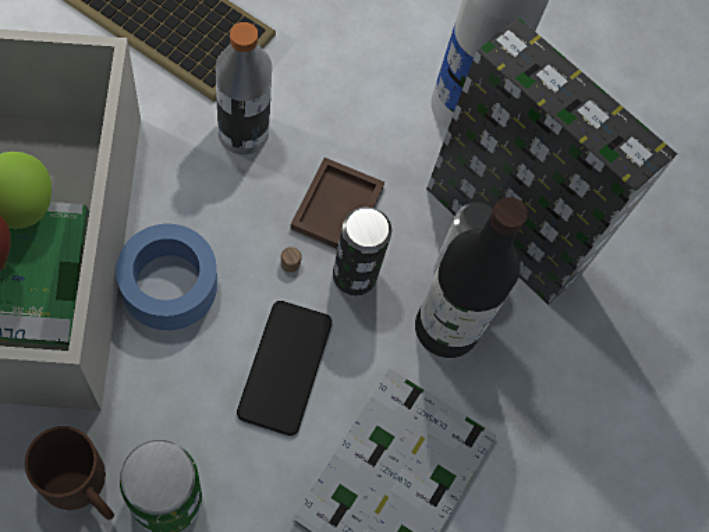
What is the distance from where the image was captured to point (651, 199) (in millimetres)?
1298

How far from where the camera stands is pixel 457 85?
122.7 cm

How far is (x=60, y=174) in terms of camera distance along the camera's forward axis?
4.022 feet

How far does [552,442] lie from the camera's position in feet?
3.807

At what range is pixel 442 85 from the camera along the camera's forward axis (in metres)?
1.259

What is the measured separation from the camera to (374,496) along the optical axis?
43.38 inches

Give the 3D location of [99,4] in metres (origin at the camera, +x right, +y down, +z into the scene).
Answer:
(-0.333, -0.342, 1.313)

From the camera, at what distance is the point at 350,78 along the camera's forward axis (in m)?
1.326

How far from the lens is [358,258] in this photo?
3.624 feet

